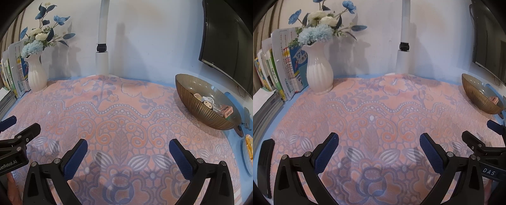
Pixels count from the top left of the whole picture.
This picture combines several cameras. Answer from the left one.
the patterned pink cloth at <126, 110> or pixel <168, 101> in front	patterned pink cloth at <126, 110>
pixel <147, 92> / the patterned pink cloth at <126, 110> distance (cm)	11.1
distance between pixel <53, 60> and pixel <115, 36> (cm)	34.3
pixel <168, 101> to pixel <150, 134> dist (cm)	14.0
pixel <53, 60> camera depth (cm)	34.1
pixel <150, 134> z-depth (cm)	17.8
